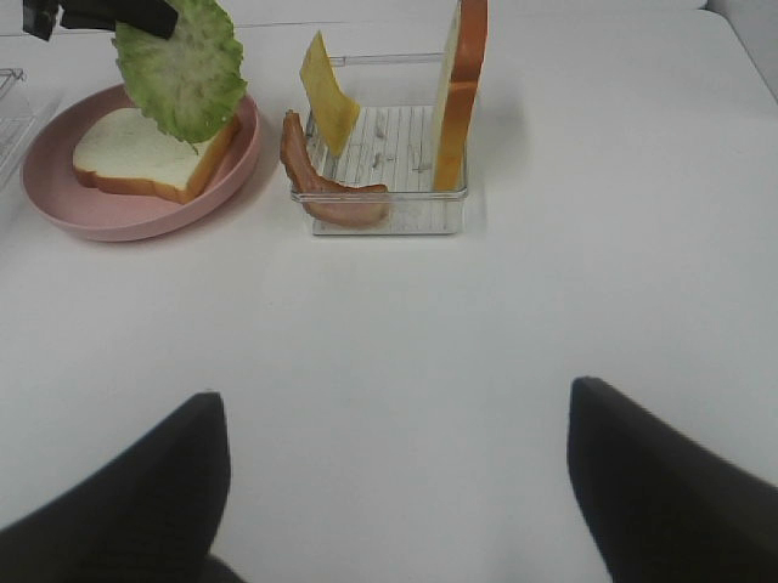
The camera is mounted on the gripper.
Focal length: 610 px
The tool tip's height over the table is 23.7 centimetres.
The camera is 34.9 centimetres above the table.
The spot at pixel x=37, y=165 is 1.9 centimetres above the table.
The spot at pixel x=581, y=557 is 0.0 centimetres above the table.
